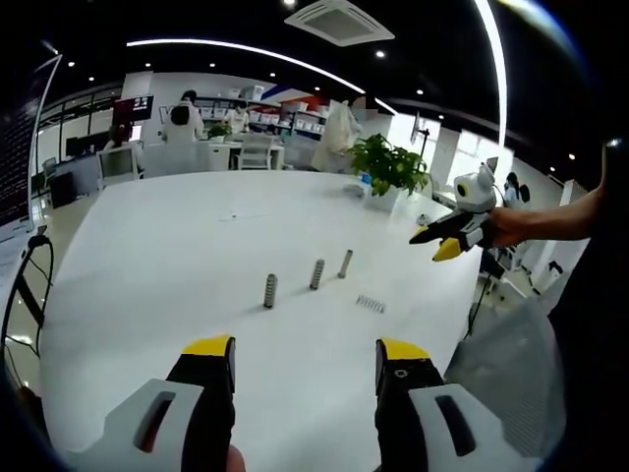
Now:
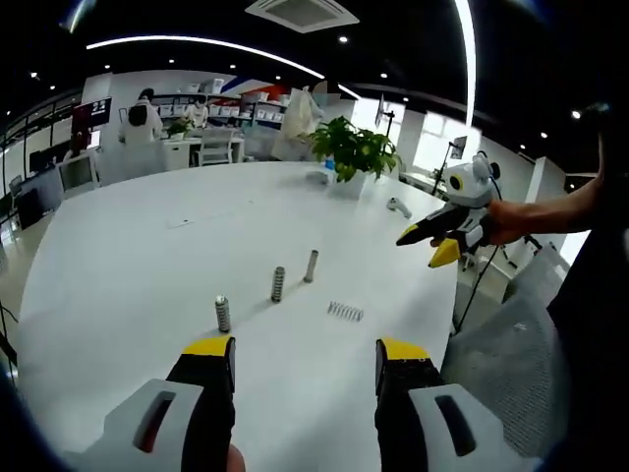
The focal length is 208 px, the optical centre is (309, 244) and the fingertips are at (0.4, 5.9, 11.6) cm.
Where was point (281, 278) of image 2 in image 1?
[321, 269]
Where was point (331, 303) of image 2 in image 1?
[360, 296]
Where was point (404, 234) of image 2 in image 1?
[416, 234]
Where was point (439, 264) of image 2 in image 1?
[441, 258]
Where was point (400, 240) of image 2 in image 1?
[413, 239]
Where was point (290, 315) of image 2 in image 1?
[323, 303]
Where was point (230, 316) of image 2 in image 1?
[276, 293]
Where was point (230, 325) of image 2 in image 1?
[274, 302]
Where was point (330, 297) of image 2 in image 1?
[359, 291]
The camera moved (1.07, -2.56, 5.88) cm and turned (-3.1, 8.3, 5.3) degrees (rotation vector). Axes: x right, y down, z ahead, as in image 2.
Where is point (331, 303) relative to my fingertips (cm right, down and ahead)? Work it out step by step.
In image 1: (360, 296)
Lens distortion: small
With the camera's turn undone = (360, 296) rotated by (3.1, -8.3, -5.3) degrees = (332, 280)
Shift in y = 280 - 303 = -23 px
Pixels from centre = 280 - 244 = 36 px
Depth = (focal length * move down - pixels from centre * move ahead) / shift = (208 * (-2.56) - 36 * 5.88) / (-23) = (-532.48 - 211.68) / (-23) = -744.16 / (-23) = 32.4 cm
Right of the camera ≈ 3.6 cm
Down from the camera ≈ 9.3 cm
From the fingertips = (right, down, depth) - fingertips = (3.6, 9.3, 32.4) - (0.4, 5.9, 11.6) = (3.2, 3.4, 20.8) cm
Would closing now pinch that exact spot? no
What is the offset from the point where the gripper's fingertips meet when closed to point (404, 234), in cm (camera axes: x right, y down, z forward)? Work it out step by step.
In image 1: (416, 234)
Lens distortion: too large to triangulate
Depth ≈ 31.9 cm
Right of the camera ≈ 15.7 cm
Down from the camera ≈ -1.7 cm
From the fingertips = (right, down, depth) - fingertips = (15.7, -1.7, 31.9) - (0.4, 5.9, 11.6) = (15.3, -7.6, 20.3) cm
Would closing now pinch that exact spot? no
